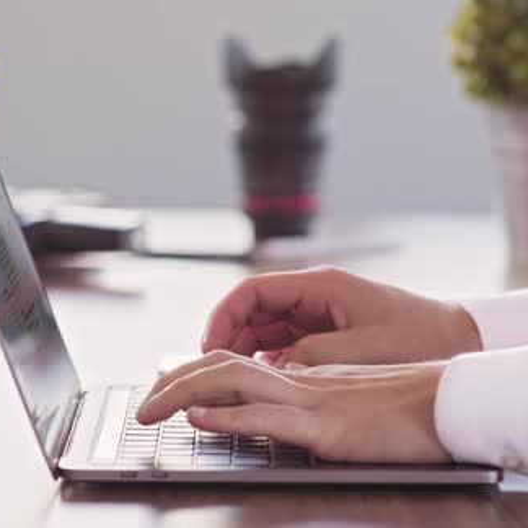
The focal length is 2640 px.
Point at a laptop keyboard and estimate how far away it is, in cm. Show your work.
Location: (198, 445)
Opposite edges: (123, 434), (312, 462)
Size in pixels = √((312 − 123)² + (462 − 434)²) = 191 px
Physical size ≈ 9.5 cm
Depth = focal length × physical size / size in pixels = 2640 × 9.5 / 191 = 131.3 cm
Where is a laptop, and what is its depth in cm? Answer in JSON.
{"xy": [44, 354], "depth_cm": 136.8}
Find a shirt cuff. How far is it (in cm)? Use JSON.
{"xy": [502, 409], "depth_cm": 128.5}
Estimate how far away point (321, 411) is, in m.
1.294
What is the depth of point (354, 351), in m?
1.477
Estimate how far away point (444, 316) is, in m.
1.515
